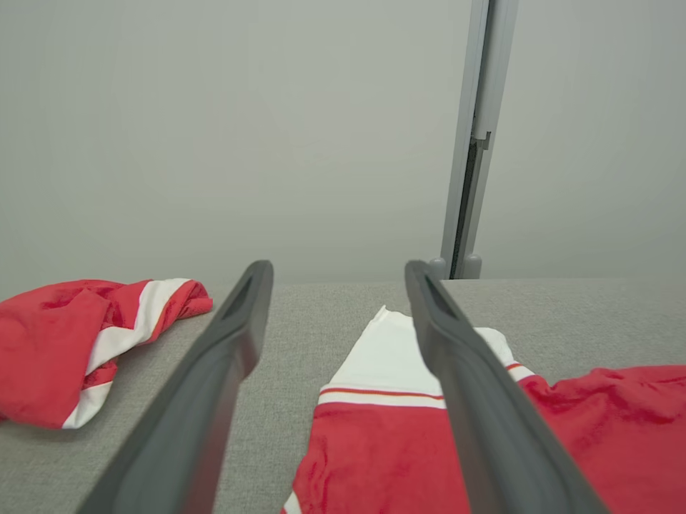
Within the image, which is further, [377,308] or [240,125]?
[240,125]

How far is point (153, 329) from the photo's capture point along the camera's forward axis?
0.313 metres

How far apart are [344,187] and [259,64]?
251mm

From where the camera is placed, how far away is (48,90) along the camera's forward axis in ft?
1.858

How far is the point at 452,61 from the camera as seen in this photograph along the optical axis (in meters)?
0.599

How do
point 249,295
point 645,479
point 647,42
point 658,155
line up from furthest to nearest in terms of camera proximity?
point 658,155 > point 647,42 > point 645,479 > point 249,295

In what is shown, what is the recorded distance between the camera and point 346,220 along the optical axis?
2.296 ft

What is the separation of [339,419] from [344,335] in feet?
0.342

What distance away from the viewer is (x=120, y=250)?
0.690 metres

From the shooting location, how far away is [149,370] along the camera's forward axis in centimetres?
28.6

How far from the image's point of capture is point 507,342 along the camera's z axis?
1.002ft

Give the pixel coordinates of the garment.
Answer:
[607, 443]

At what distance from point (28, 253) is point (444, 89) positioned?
33.80 inches

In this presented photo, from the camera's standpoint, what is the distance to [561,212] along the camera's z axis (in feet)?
2.390

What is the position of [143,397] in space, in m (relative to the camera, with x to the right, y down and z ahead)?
(-0.152, 0.108, 0.258)

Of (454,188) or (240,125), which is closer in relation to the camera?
(240,125)

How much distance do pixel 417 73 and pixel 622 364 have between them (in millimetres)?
536

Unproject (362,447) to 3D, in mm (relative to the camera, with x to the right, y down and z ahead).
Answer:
(12, 118, 206)
